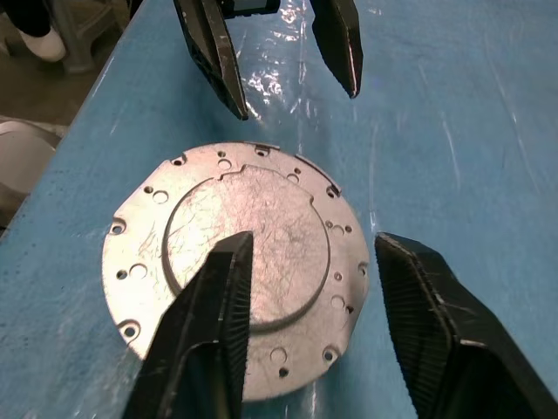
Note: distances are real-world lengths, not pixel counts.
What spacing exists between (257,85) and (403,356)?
197mm

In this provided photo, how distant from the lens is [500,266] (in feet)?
0.597

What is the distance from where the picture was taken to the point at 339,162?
20.6cm

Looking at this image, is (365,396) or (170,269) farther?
(365,396)

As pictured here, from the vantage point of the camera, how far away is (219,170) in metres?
0.132

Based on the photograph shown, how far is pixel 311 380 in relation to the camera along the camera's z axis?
100mm

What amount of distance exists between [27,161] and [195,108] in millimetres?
187

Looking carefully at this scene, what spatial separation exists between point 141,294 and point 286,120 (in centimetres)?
15.0

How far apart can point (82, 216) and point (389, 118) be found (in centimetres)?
19.6

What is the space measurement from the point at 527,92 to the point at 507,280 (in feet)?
0.621

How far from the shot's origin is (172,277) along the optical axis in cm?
10.6

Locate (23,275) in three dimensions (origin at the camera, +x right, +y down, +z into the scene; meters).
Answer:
(-0.108, 0.027, 0.147)

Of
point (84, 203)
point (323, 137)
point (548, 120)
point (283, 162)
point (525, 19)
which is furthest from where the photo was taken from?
point (525, 19)

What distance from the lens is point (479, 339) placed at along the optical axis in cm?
5.9

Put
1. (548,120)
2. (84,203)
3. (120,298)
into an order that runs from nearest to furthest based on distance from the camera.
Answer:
(120,298)
(84,203)
(548,120)

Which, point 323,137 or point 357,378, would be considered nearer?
point 357,378

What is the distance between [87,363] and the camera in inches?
5.27

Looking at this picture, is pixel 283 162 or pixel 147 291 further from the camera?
pixel 283 162

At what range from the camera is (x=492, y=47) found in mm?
311

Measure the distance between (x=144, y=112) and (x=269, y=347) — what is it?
16.4cm

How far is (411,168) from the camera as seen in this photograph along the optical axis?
21.0cm

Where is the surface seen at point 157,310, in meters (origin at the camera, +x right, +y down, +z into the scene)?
(-0.035, 0.029, 0.104)

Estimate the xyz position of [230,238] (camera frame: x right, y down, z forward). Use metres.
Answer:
(-0.013, 0.008, 0.101)
